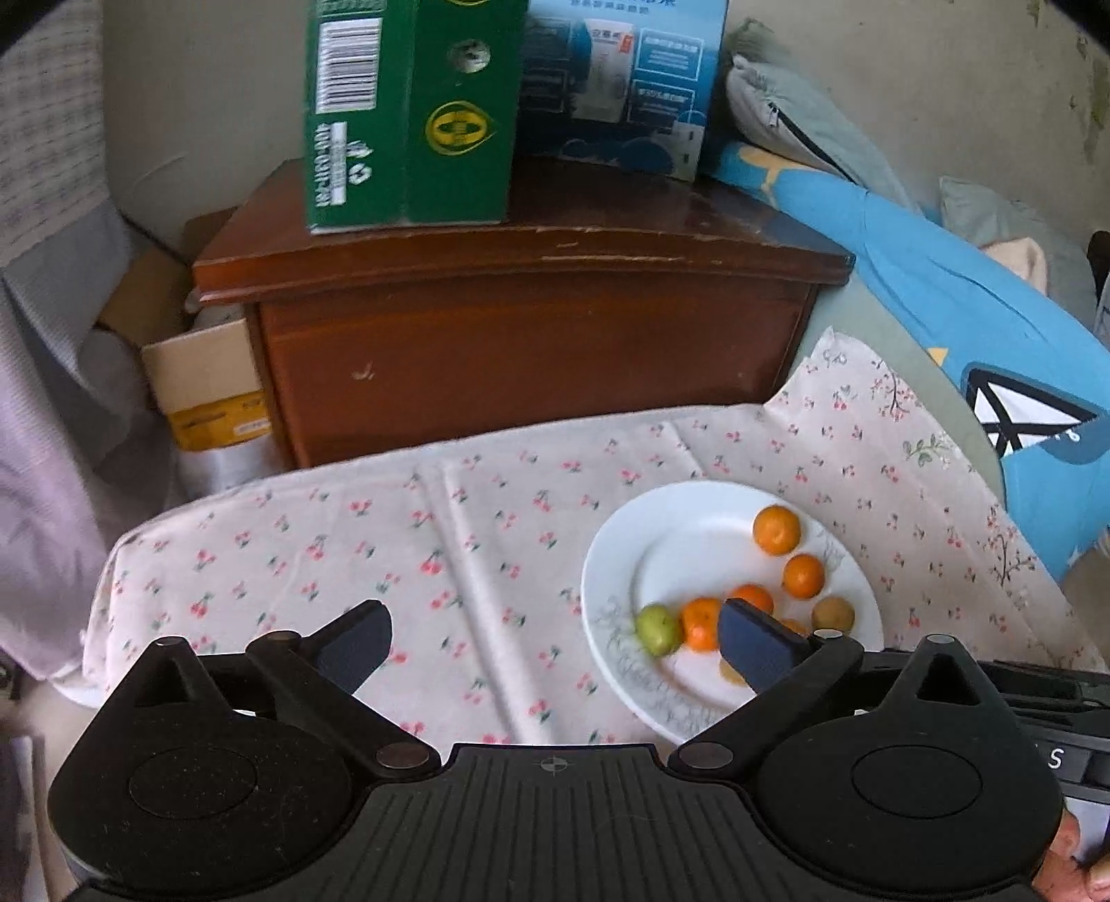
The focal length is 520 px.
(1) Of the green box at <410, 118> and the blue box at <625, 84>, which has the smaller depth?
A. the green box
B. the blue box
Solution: A.
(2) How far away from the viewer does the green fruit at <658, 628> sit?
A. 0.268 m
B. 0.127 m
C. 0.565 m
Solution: A.
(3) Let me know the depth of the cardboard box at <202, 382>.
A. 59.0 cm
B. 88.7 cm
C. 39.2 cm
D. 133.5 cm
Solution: C.
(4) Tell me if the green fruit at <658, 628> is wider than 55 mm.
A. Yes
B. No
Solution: B.
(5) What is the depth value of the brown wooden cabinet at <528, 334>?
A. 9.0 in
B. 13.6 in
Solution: B.
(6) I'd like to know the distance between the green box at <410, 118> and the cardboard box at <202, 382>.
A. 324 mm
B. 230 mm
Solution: A.
